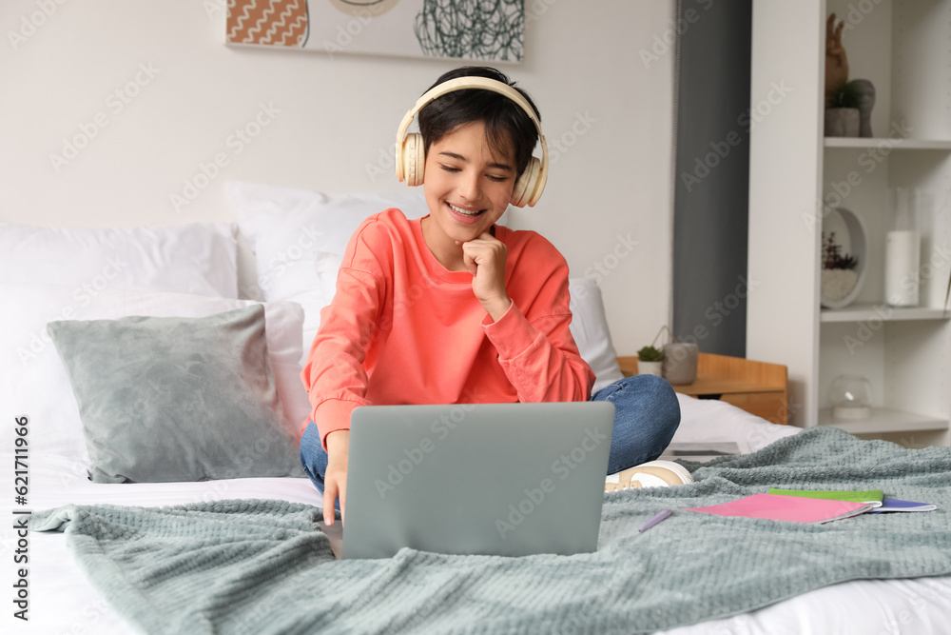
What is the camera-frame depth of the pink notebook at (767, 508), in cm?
105.3
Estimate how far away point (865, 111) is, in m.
2.467
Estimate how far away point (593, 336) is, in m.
2.176
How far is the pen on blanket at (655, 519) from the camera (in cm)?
97.3
